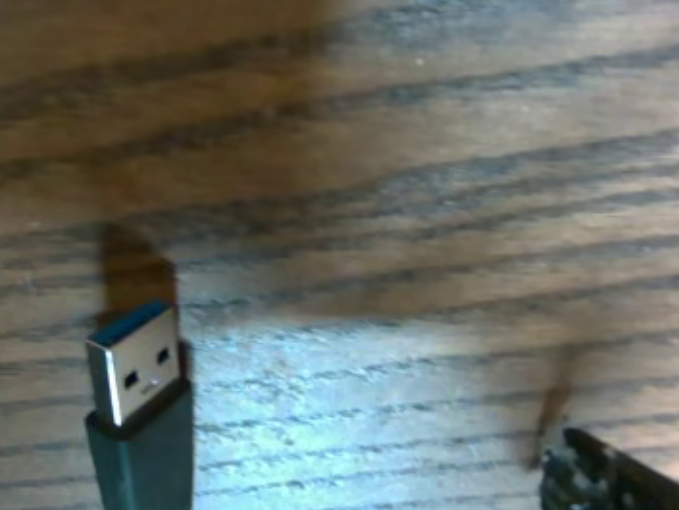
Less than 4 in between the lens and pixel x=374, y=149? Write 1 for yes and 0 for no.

1

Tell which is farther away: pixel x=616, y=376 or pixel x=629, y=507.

pixel x=616, y=376

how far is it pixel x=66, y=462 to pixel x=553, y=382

approximately 3.0 in

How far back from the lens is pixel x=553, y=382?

approximately 3.9 in

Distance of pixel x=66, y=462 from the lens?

approximately 3.7 in

